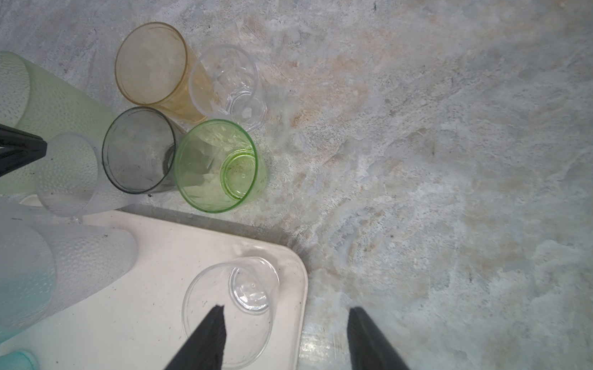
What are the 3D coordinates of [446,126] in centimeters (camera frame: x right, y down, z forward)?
(15.3, -5.6, 25.2)

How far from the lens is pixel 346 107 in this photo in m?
0.27

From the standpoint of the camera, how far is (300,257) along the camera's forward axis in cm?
26.1

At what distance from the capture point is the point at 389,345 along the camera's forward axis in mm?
74

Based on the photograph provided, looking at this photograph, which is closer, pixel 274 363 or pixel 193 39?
pixel 274 363

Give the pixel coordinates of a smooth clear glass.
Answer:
[236,295]

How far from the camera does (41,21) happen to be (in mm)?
330

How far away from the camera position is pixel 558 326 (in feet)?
0.75

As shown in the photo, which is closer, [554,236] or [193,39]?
[554,236]

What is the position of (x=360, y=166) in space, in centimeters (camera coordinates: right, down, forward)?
(6.7, -1.9, 26.0)

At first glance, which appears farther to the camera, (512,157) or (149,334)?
(149,334)

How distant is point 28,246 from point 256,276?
19.3cm

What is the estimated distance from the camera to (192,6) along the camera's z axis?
0.987 ft

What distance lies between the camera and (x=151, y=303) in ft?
0.90

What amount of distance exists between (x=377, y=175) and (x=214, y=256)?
197 mm

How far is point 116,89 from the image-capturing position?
0.31 m

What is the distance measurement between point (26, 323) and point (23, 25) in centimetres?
39.9

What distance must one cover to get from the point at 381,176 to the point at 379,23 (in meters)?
0.16
